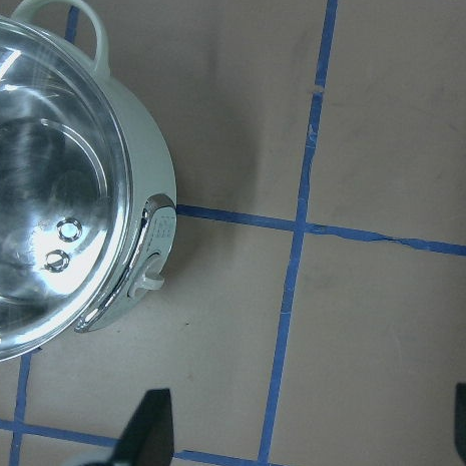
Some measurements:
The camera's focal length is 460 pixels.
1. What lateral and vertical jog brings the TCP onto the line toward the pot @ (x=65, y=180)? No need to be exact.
Left 198 millimeters / up 77 millimeters
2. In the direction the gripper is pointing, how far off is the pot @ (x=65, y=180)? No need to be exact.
256 millimeters
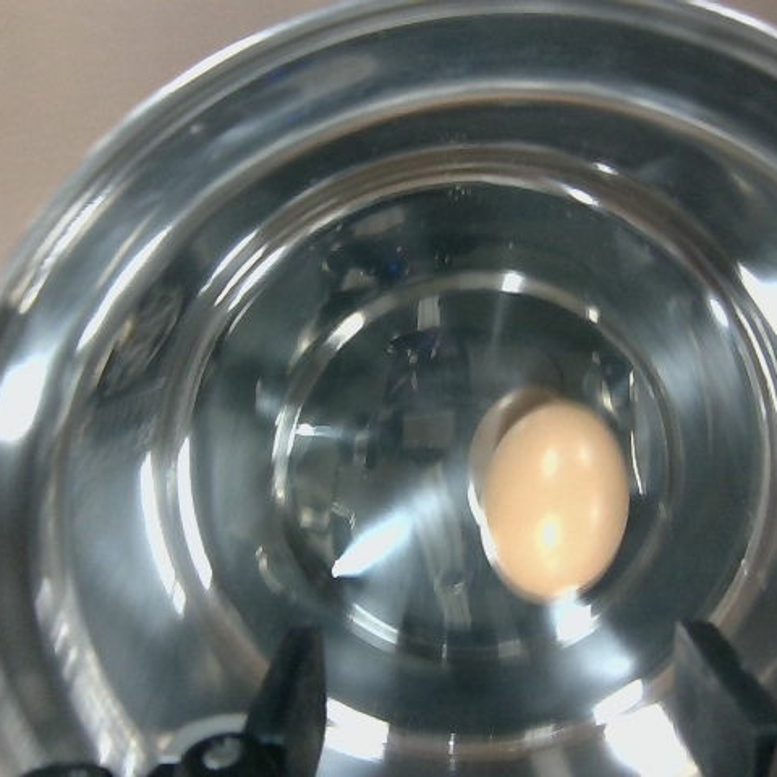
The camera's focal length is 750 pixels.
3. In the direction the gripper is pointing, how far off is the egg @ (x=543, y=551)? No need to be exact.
101 millimeters
